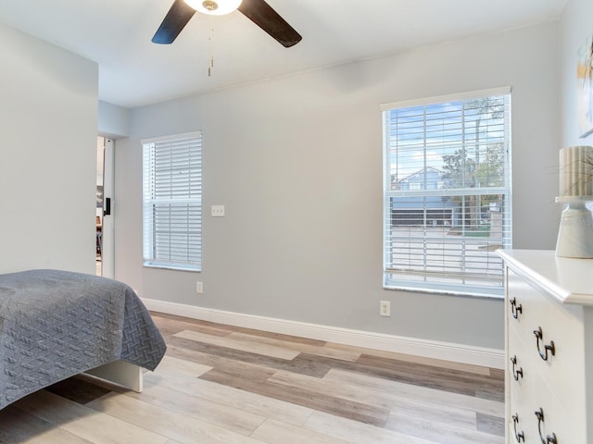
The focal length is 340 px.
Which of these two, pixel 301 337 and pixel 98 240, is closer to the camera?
pixel 301 337

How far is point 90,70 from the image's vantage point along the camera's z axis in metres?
2.84

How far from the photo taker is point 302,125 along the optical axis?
302 centimetres

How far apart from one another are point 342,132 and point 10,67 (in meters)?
2.46

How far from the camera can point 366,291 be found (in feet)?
9.16

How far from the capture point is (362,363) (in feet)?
8.19

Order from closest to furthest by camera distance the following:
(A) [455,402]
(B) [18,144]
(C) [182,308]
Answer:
(A) [455,402]
(B) [18,144]
(C) [182,308]

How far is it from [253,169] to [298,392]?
2000 mm

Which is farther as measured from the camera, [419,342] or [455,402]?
[419,342]

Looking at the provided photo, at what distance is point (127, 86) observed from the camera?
3371mm

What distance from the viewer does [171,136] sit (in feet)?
12.3

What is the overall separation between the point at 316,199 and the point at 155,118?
87.4 inches

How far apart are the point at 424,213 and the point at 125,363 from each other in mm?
2325

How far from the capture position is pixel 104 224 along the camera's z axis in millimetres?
4074

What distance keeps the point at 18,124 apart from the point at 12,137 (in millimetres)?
107

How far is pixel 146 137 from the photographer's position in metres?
3.92

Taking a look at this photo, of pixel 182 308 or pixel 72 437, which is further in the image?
pixel 182 308

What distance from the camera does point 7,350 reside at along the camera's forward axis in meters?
1.44

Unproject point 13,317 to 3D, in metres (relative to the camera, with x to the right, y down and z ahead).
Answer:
(-1.24, 0.42, 1.49)

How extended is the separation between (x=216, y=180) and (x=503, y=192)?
253cm

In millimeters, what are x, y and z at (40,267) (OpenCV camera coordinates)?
(-1911, 342, 2529)

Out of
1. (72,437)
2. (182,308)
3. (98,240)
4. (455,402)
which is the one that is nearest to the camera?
(72,437)

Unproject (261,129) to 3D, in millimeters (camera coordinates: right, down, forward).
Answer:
(-329, -874, 3213)
